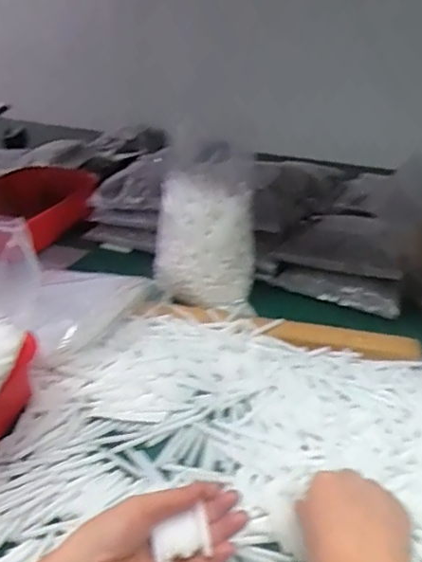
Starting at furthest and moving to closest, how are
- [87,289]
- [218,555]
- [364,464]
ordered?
1. [87,289]
2. [364,464]
3. [218,555]

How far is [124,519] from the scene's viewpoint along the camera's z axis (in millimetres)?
368

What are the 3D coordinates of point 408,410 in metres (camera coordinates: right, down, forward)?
(0.204, 0.134, 0.553)

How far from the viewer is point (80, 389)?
61.7cm

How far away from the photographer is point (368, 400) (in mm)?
570

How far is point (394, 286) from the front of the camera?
0.73 metres

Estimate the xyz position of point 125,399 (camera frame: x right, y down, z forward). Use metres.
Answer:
(-0.096, 0.134, 0.609)

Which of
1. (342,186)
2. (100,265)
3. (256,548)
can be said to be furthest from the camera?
(342,186)

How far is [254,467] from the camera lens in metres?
0.51

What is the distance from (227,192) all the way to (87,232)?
1.250 feet

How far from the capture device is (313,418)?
1.813 ft

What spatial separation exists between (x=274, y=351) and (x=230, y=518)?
0.28 meters

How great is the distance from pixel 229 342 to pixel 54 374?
211mm

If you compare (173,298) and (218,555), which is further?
(173,298)

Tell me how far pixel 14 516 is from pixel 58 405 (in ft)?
0.45

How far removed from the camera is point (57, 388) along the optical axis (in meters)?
0.62

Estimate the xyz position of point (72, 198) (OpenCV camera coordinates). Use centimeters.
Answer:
(-24.4, -14.5, 96.3)

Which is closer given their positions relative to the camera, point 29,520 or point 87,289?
point 29,520

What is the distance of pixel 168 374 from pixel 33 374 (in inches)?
6.24

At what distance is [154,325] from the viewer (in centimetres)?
69.9

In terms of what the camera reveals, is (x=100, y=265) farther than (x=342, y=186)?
No

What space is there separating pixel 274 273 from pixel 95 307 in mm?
274

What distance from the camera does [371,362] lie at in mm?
627
